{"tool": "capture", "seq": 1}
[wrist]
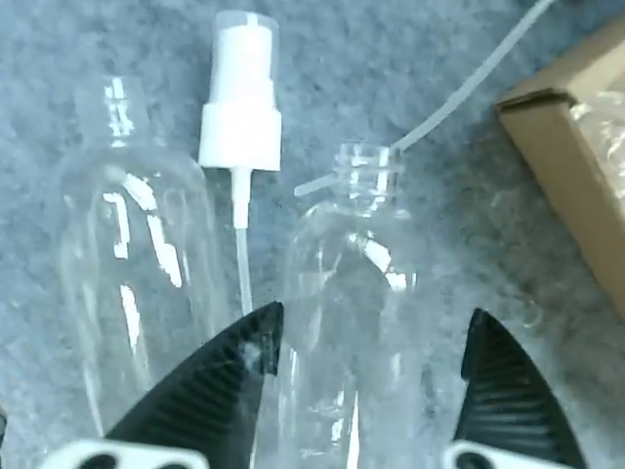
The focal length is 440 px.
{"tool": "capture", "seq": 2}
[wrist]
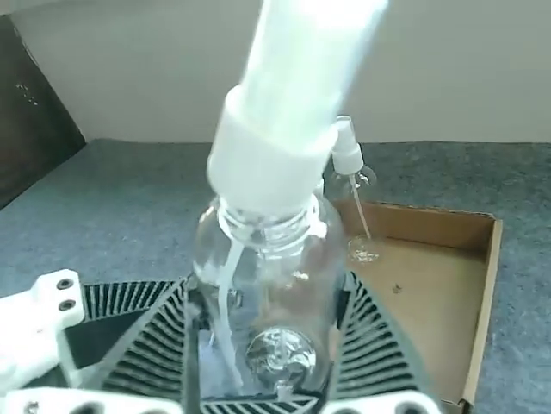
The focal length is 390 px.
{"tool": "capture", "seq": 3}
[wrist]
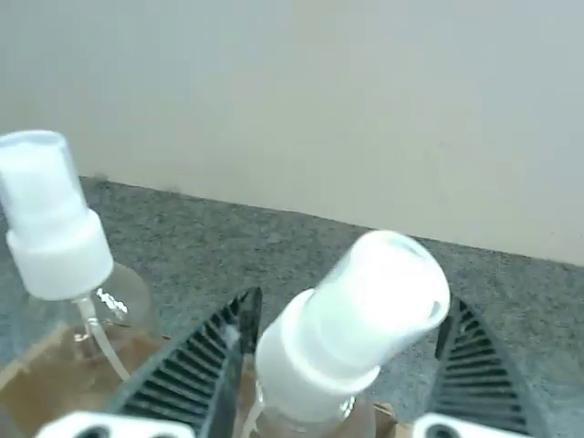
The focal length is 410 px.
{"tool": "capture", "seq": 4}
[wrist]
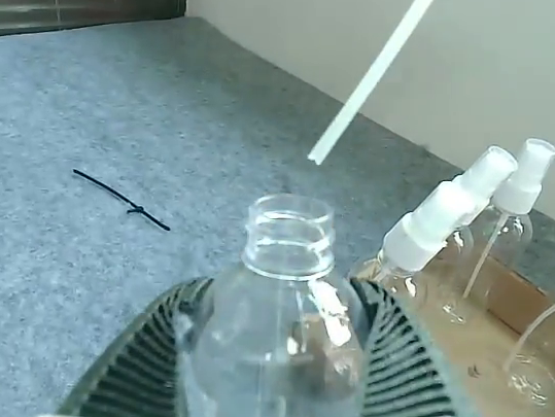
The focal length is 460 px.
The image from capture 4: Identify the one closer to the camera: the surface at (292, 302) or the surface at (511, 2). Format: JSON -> {"result": "surface at (292, 302)"}
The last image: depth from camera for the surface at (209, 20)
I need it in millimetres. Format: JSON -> {"result_mm": 711}
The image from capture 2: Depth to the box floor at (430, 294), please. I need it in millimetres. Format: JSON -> {"result_mm": 315}
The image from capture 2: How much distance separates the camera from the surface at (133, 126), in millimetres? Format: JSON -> {"result_mm": 677}
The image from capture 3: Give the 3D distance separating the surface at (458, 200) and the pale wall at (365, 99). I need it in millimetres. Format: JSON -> {"result_mm": 98}
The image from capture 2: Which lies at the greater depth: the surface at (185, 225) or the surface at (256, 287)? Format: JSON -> {"result": "surface at (185, 225)"}
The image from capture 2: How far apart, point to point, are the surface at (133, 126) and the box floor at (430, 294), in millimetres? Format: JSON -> {"result_mm": 567}
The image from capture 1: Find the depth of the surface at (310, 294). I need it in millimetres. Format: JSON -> {"result_mm": 144}
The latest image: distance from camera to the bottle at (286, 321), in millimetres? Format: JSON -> {"result_mm": 97}
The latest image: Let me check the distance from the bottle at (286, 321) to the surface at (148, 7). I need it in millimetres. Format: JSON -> {"result_mm": 719}
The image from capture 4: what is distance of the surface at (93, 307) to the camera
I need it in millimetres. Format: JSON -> {"result_mm": 301}
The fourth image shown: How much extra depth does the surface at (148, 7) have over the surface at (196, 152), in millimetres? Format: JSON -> {"result_mm": 257}
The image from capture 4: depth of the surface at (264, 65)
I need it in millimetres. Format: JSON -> {"result_mm": 636}
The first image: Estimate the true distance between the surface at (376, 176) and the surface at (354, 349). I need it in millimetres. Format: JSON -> {"result_mm": 57}
